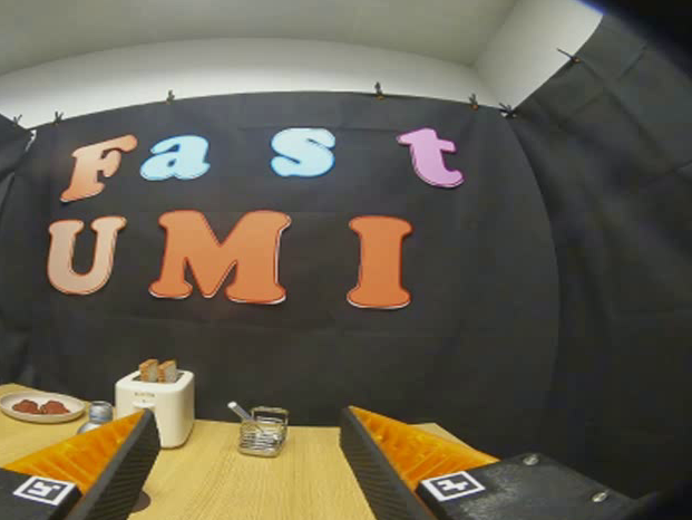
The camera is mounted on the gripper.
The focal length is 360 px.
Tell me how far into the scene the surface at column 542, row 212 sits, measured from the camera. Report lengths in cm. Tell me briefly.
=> Looks like 102.8 cm.
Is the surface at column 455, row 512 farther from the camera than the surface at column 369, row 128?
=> No
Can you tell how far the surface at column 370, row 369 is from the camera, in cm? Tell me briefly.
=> 87.1 cm.
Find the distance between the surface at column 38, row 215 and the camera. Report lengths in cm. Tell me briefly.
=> Roughly 87.6 cm.
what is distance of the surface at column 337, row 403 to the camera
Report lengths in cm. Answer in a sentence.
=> It's roughly 84.2 cm from the lens.
